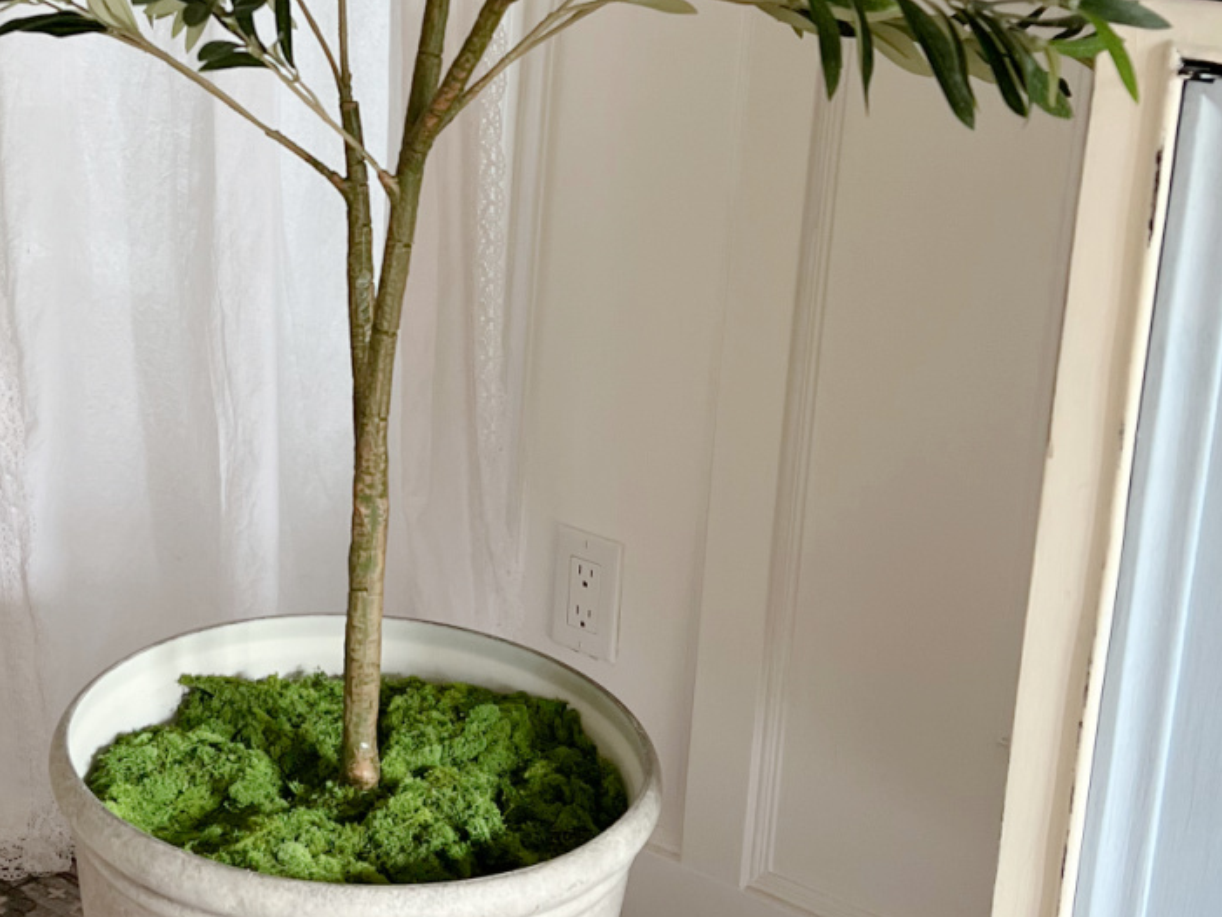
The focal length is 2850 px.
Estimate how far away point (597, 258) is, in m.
2.516
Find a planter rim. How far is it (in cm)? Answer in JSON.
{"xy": [366, 896], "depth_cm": 181.5}
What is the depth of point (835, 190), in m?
2.352
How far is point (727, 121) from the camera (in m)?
2.402
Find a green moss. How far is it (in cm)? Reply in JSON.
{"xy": [339, 832], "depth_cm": 193.7}
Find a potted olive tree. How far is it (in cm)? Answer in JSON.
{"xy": [433, 759], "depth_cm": 203.2}
